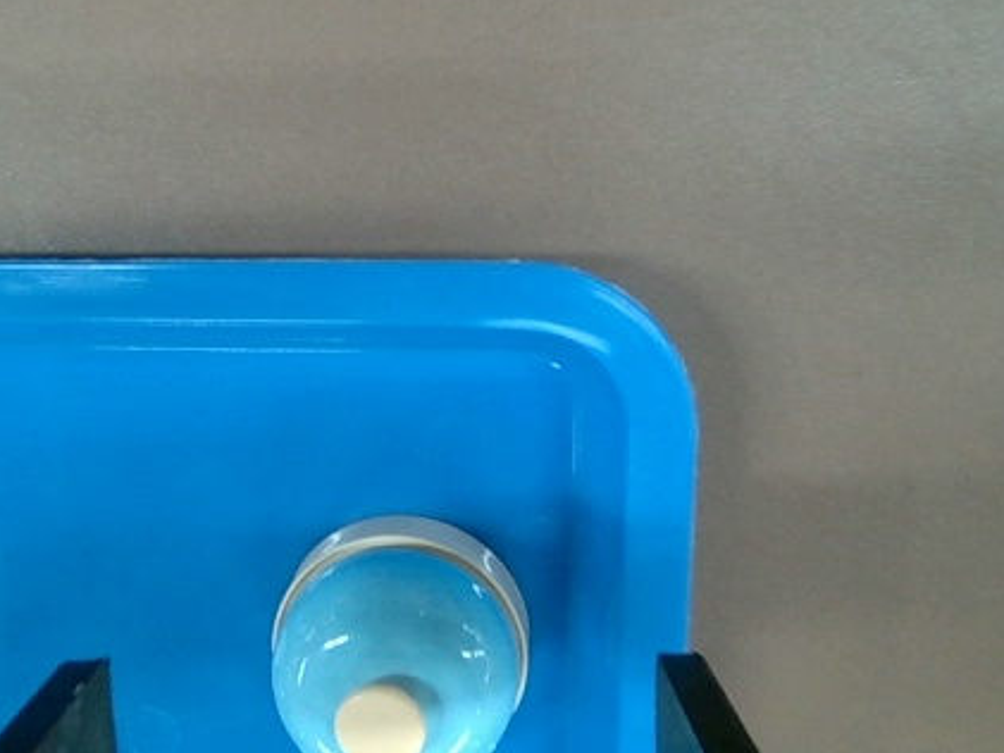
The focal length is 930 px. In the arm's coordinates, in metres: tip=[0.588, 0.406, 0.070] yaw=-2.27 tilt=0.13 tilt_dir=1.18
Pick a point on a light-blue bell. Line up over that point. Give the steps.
Light-blue bell: pixel (399, 656)
Where the gripper would land: (422, 562)
Gap right in the image ≈ -0.004 m
Gap up in the image ≈ -0.016 m
Image right, in the arm's axes = (cos(yaw), sin(yaw)) = (cos(-2.27), sin(-2.27)) = (-0.644, -0.765)
Image up, in the arm's axes = (-sin(yaw), cos(yaw)) = (0.765, -0.644)
Move = gap right × image right + gap up × image up = -0.004 × (-0.644, -0.765) + (-0.016) × (0.765, -0.644) = (-0.010, 0.013) m
New position = tip + move = (0.588, 0.406) + (-0.010, 0.013) = (0.578, 0.419) m
Distance to move = √((-0.010)² + 0.013²) = 0.016 m
Lined up before moving (within 0.02 m)? 0.016 < 0.02, so yes
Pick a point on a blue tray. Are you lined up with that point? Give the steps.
Blue tray: pixel (34, 477)
Where the gripper would land: (422, 562)
Gap right in the image ≈ -0.106 m
Gap up in the image ≈ 0.011 m
Image right, in the arm's axes = (cos(yaw), sin(yaw)) = (cos(-2.27), sin(-2.27)) = (-0.644, -0.765)
Image up, in the arm's axes = (-sin(yaw), cos(yaw)) = (0.765, -0.644)
Move = gap right × image right + gap up × image up = -0.106 × (-0.644, -0.765) + 0.011 × (0.765, -0.644) = (0.077, 0.074) m
New position = tip + move = (0.588, 0.406) + (0.077, 0.074) = (0.665, 0.480) m
Distance to move = √(0.077² + 0.074²) = 0.107 m
Lined up (within 0.02 m)? 0.107 ≥ 0.02, so no
